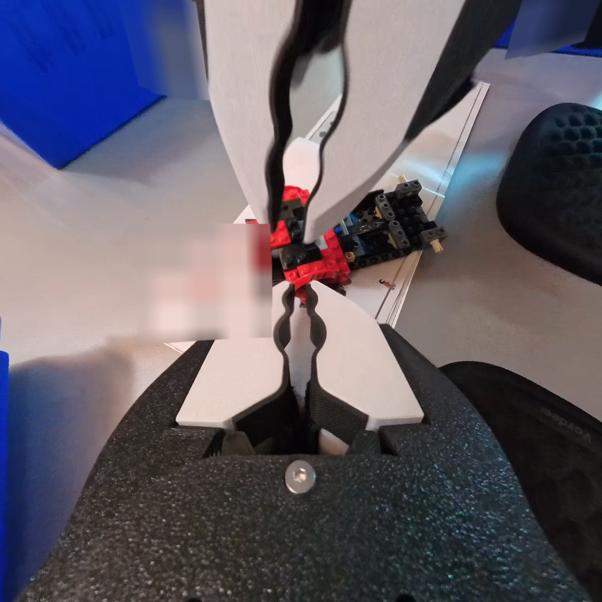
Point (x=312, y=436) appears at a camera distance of 0.133 m.
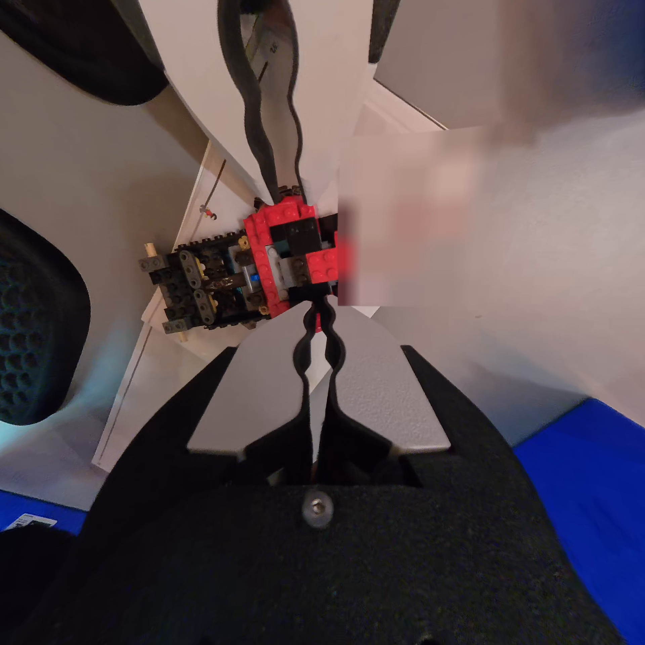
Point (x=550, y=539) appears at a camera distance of 0.049 m.
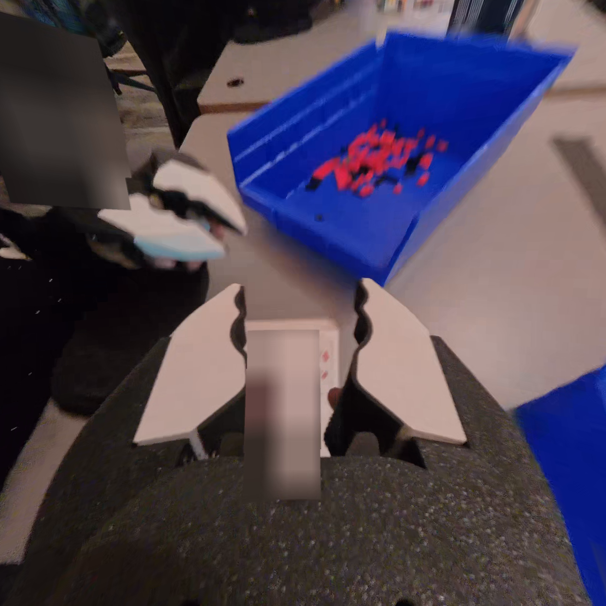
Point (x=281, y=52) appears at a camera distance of 0.543 m.
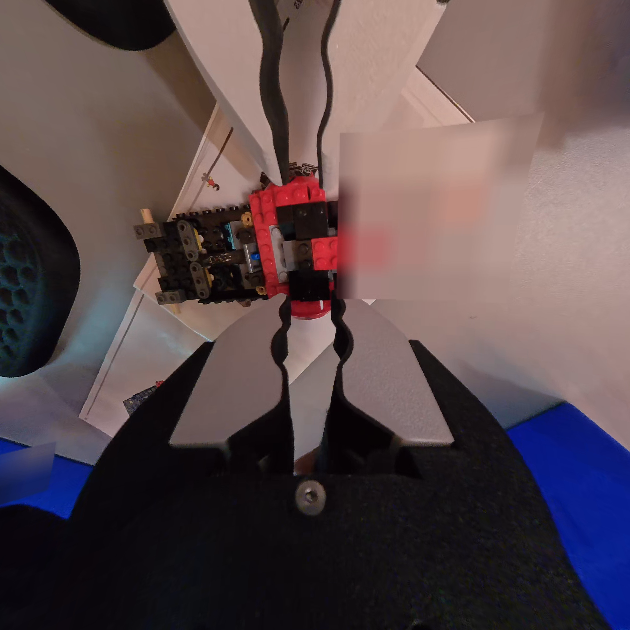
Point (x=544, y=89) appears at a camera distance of 0.113 m.
